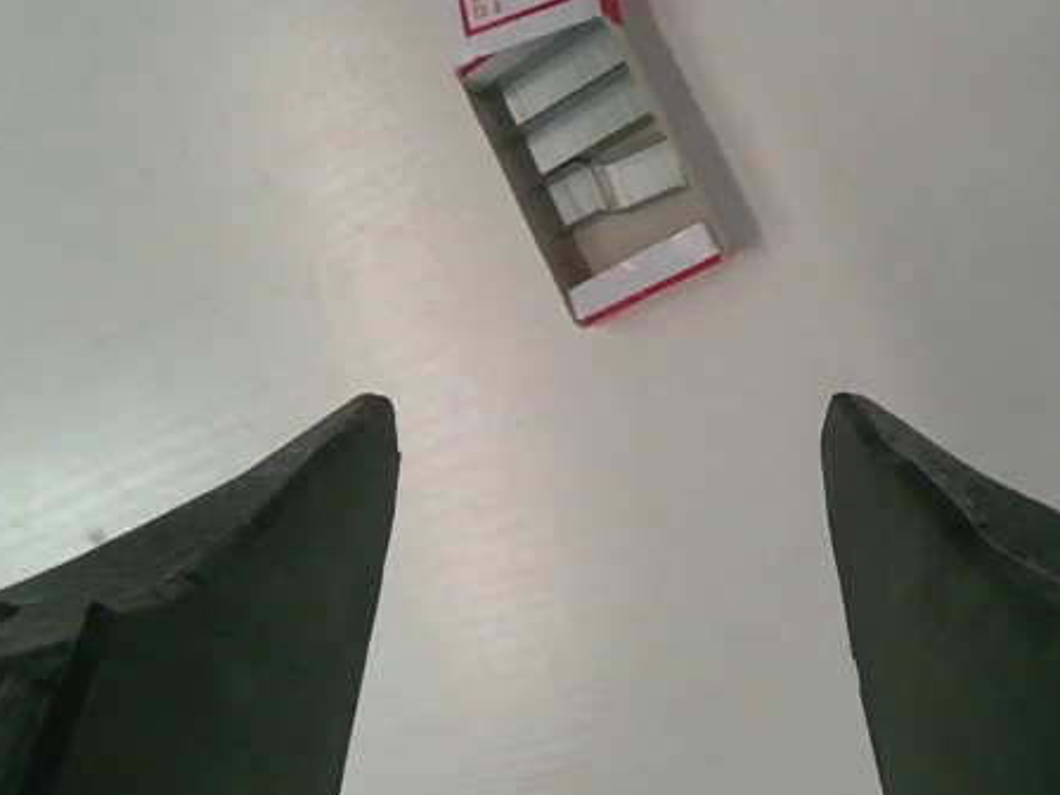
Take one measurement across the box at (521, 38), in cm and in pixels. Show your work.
Actual size ≈ 3.9 cm
Edge pixels: (455, 60), (621, 5)
Size in the image = √((621 − 455)² + (60 − 5)²) = 175 px
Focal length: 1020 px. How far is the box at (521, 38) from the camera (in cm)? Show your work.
Depth = focal length × actual size / size in the image = 1020 × 3.9 / 175 = 22.7 cm
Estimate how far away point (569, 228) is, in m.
0.23
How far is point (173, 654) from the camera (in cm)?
7.4
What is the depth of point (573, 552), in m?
0.24
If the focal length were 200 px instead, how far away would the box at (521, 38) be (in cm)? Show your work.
Depth = focal length × actual size / size in the image = 200 × 3.9 / 175 = 4.5 cm
